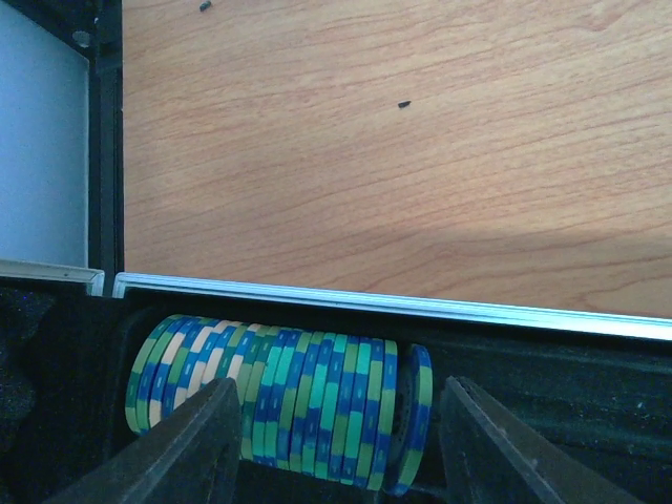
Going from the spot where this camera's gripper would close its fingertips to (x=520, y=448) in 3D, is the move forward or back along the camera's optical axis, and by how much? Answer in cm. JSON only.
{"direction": "back", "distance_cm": 3.4}

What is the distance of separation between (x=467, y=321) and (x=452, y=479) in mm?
37

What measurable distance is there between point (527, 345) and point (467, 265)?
0.127ft

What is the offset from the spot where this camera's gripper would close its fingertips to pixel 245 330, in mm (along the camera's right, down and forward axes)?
(-27, -12, 26)

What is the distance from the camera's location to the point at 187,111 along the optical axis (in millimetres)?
182

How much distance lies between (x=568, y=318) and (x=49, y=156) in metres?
0.267

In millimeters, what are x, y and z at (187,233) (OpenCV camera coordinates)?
(-61, -8, 172)

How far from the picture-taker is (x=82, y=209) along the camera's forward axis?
24.9cm

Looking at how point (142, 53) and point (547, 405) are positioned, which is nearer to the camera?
point (547, 405)

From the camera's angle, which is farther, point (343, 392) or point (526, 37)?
point (526, 37)

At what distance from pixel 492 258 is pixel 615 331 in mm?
46

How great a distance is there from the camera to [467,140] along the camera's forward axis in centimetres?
14.5

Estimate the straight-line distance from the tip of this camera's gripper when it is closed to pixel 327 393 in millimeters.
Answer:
7

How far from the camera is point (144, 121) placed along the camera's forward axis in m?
0.188

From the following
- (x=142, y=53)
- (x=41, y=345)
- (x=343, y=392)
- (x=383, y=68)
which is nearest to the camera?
(x=343, y=392)

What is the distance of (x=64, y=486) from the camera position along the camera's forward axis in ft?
0.401

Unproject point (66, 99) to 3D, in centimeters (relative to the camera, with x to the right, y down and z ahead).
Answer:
(-16.1, -9.3, 24.6)

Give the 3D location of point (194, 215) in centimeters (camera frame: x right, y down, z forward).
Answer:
(-5.8, -1.6, 17.2)

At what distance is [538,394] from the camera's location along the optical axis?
4.32 inches

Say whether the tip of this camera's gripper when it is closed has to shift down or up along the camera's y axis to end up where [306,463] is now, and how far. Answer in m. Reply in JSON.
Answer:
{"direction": "down", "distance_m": 0.018}

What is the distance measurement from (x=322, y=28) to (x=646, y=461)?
17.9cm

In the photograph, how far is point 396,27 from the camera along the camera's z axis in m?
0.159

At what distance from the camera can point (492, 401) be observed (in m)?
0.077

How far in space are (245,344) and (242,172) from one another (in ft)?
0.265

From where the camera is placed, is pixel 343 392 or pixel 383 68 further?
pixel 383 68

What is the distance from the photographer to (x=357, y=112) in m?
0.158

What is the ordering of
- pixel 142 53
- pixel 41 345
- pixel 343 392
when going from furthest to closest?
1. pixel 142 53
2. pixel 41 345
3. pixel 343 392
